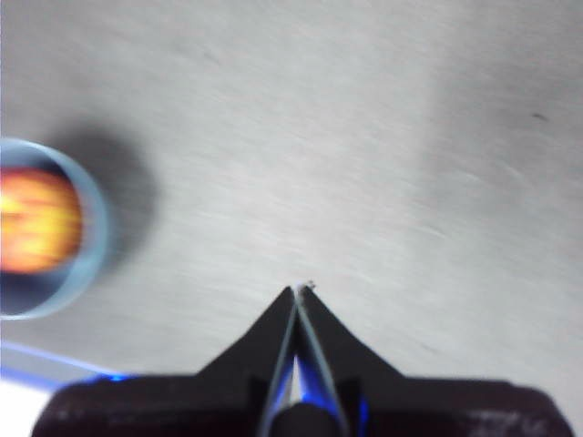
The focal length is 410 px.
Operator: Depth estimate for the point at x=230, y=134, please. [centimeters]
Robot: 32.6 cm
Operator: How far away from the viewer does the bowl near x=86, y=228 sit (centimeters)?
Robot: 29.2 cm
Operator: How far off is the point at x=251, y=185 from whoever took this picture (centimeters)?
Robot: 32.2 cm
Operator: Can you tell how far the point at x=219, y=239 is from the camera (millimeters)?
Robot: 323 mm
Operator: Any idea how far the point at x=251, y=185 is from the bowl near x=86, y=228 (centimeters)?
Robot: 12.2 cm
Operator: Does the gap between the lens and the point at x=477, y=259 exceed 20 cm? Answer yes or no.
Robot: yes
